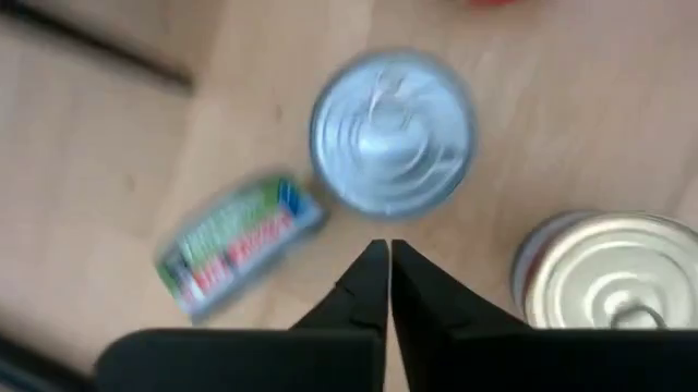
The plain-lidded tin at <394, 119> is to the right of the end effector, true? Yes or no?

yes

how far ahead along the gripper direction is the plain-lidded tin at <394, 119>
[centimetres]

9.1 centimetres

